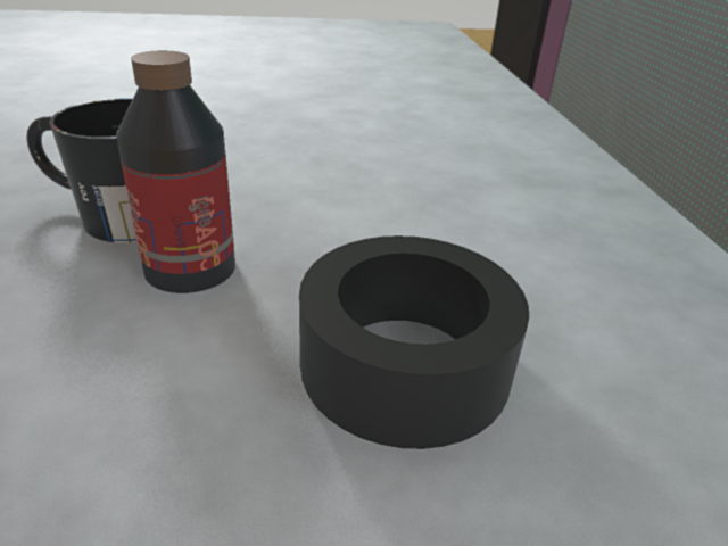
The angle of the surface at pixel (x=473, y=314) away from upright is 0°.
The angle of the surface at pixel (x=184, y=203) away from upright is 0°.
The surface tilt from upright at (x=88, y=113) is 3°.
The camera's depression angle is 34°.
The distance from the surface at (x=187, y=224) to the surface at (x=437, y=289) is 14.9 centimetres.
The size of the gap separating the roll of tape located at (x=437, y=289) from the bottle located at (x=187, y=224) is 7.6 centimetres.
